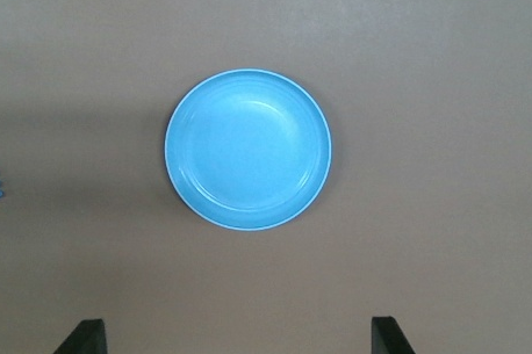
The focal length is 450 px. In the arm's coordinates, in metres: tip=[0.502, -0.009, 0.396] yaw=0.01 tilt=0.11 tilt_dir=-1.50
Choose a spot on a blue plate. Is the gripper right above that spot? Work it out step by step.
Blue plate: pixel (250, 149)
Spot straight below the gripper: (254, 136)
Gap right in the image ≈ -0.006 m
Gap up in the image ≈ -0.016 m
Image right, in the arm's axes = (cos(yaw), sin(yaw)) = (cos(0.01), sin(0.01)) = (1.000, 0.010)
Image up, in the arm's axes = (-sin(yaw), cos(yaw)) = (-0.010, 1.000)
Move = gap right × image right + gap up × image up = -0.006 × (1.000, 0.010) + (-0.016) × (-0.010, 1.000) = (-0.006, -0.016) m
New position = tip + move = (0.502, -0.009) + (-0.006, -0.016) = (0.496, -0.025) m
Distance to move = √((-0.006)² + (-0.016)²) = 0.017 m
Lined up (within 0.02 m)? 0.017 < 0.02, so yes
